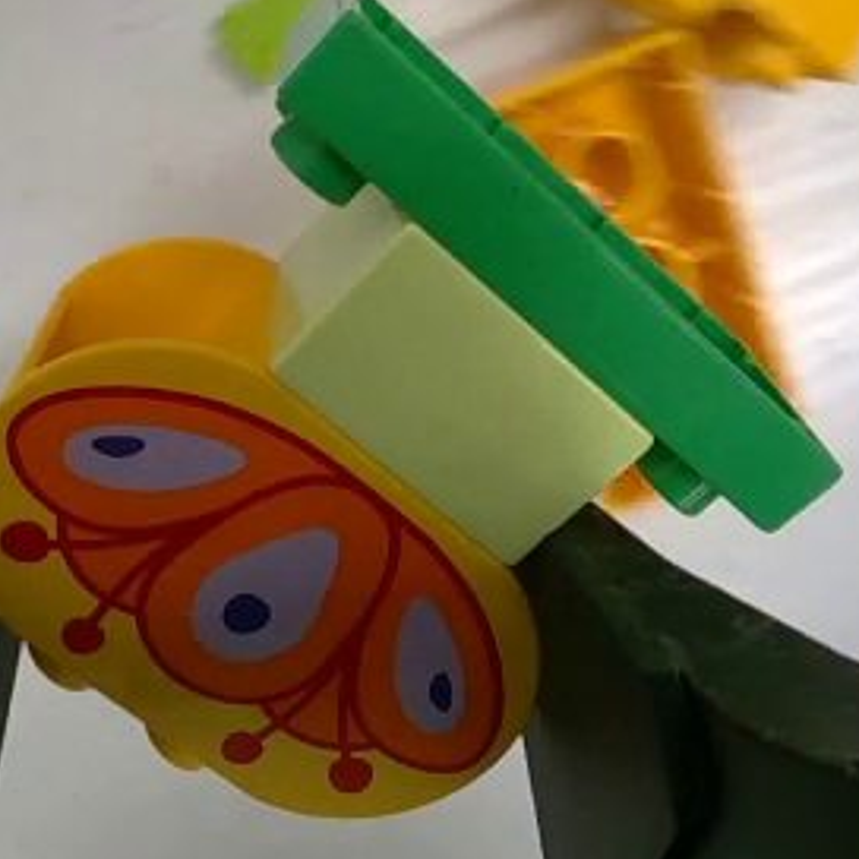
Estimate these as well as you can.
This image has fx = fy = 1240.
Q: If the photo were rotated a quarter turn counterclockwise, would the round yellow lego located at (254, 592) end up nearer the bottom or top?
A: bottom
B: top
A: A
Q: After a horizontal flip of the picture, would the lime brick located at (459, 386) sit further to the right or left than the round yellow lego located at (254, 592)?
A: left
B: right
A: A
